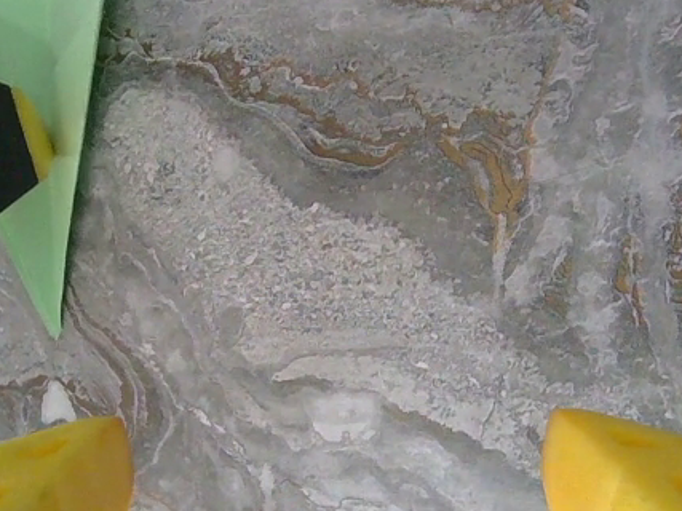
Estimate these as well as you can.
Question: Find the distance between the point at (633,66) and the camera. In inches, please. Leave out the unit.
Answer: 6.0

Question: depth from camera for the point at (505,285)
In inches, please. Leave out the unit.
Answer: 6.7

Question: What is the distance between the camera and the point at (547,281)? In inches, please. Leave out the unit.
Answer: 6.5

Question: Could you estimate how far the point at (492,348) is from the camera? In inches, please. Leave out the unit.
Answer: 6.7

